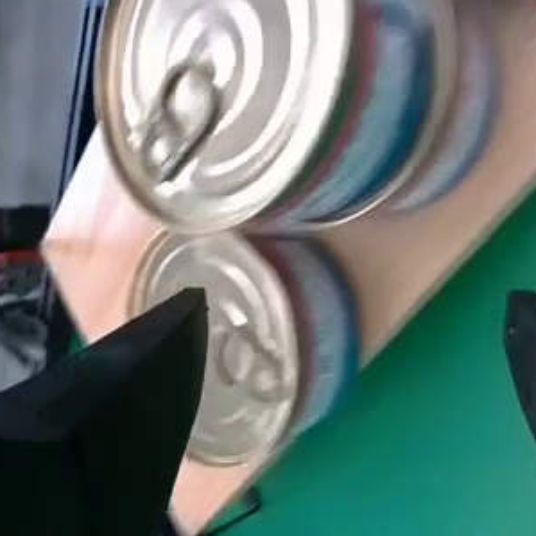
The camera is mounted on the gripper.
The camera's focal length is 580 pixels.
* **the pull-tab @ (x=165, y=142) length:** 0.034 m
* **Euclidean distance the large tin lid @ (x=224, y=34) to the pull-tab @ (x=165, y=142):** 0.032 m
